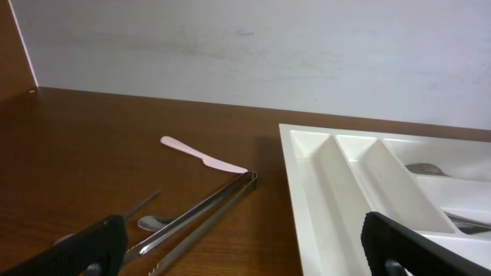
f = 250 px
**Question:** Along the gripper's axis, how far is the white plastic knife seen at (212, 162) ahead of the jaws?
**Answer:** roughly 28.1 cm

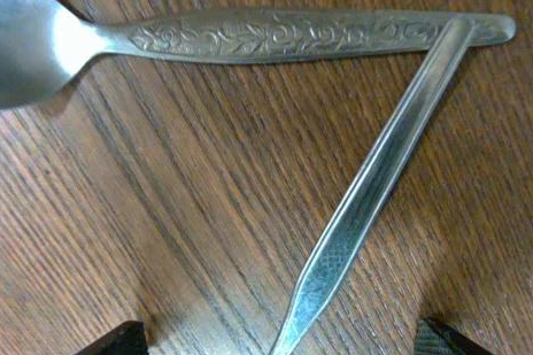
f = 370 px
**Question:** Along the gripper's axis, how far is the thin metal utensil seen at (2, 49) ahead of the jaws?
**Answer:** roughly 1.7 cm

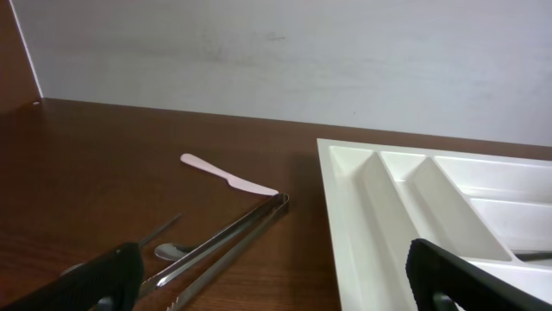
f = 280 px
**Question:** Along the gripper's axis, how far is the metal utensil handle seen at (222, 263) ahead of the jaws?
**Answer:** roughly 13.8 cm

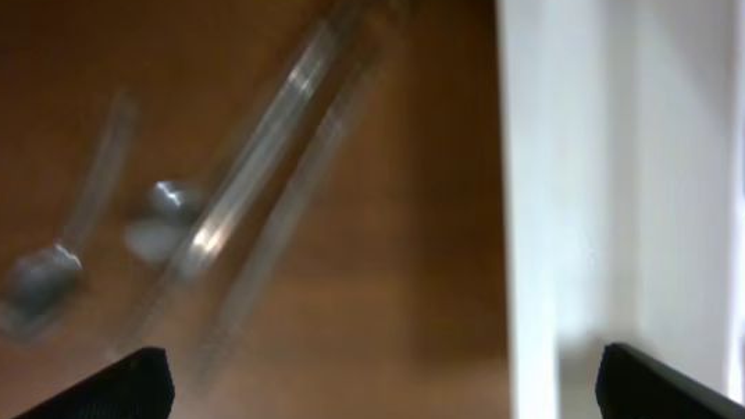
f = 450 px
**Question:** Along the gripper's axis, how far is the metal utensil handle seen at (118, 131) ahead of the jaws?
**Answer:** roughly 14.5 cm

